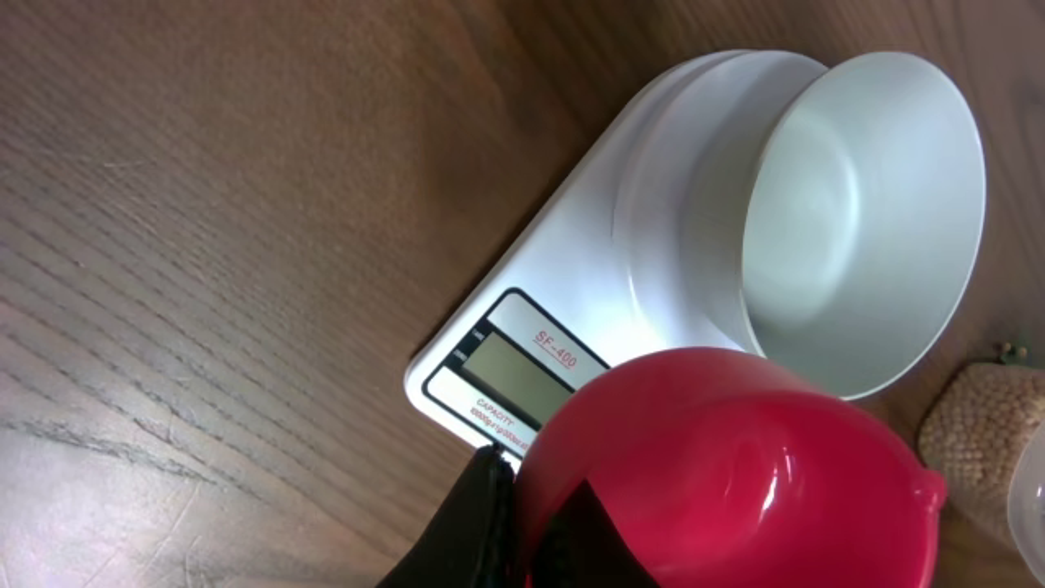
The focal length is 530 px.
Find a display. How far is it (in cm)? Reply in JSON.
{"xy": [498, 365], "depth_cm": 21.1}
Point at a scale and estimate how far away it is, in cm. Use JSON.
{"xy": [549, 324], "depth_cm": 21.2}
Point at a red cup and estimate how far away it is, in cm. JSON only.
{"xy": [763, 489], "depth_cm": 10.4}
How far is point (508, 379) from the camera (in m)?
0.214
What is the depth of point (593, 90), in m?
0.222
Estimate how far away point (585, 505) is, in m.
0.072
